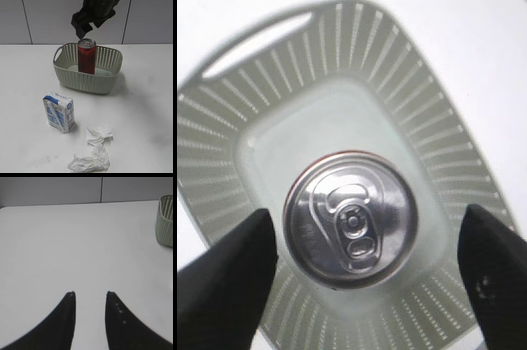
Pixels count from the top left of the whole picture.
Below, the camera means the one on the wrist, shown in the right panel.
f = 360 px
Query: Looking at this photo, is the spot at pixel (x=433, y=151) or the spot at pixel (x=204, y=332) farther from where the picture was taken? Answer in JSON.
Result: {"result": "spot at pixel (x=433, y=151)"}
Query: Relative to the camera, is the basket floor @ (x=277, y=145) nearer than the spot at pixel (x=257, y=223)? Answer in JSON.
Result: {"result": false}
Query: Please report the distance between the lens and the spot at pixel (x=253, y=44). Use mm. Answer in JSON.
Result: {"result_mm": 280}
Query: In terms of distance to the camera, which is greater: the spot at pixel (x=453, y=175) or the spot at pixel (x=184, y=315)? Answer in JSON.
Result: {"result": "spot at pixel (x=453, y=175)"}
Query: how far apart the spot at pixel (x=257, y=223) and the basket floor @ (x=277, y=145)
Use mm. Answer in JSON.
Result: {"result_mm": 182}
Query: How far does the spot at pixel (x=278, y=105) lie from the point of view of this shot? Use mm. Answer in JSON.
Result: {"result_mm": 278}
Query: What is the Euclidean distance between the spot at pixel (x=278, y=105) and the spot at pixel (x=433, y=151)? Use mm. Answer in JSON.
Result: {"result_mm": 123}
